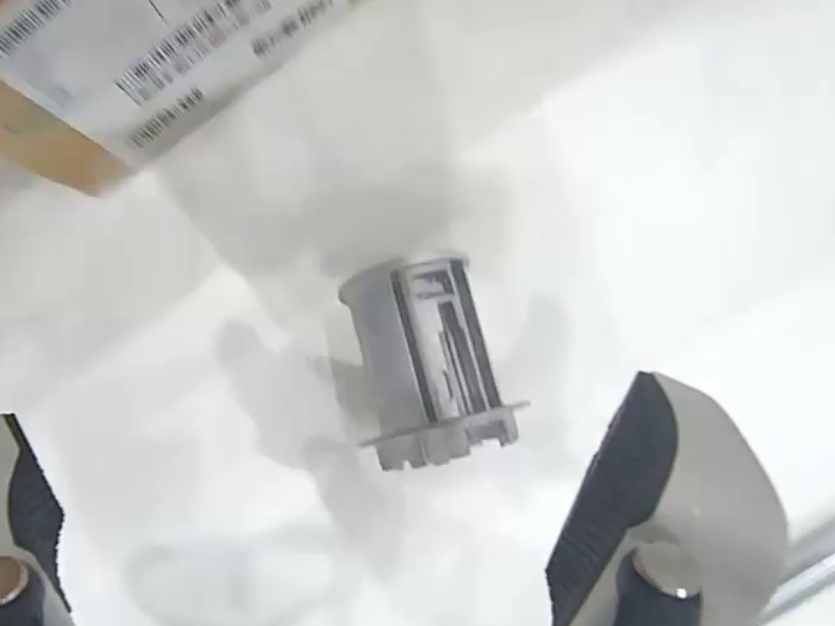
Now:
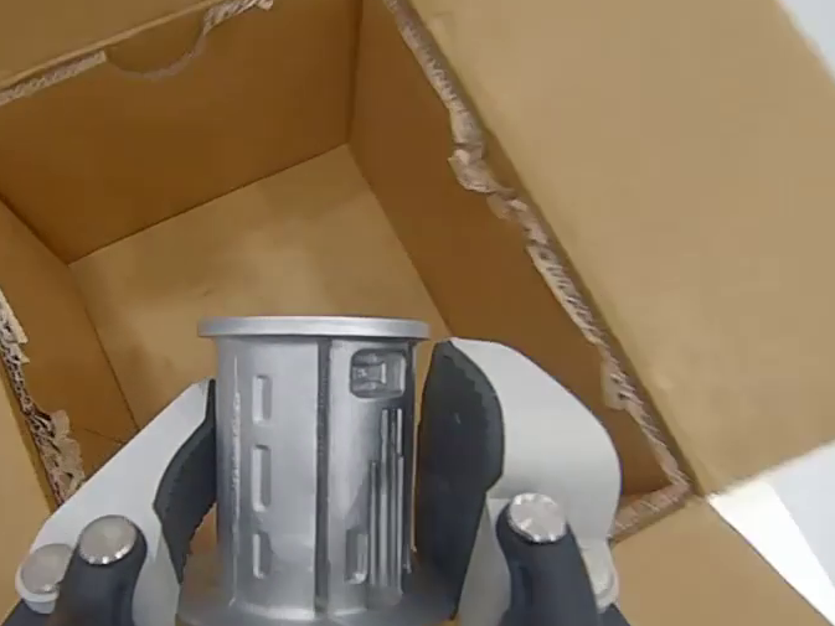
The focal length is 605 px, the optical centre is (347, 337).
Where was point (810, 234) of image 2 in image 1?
out of view
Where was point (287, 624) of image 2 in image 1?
moved
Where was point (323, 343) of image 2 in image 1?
moved
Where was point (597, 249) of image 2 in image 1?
out of view
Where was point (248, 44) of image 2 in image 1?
out of view
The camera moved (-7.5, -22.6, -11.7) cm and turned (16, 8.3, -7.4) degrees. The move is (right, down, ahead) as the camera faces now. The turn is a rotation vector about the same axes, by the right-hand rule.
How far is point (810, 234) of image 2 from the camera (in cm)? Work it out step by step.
Match in image 1: out of view, so can't triangulate
Depth by eye ≈ 22.8 cm
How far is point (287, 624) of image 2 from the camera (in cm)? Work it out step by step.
Match in image 1: it moved, so can't triangulate
Depth by eye ≈ 9.1 cm
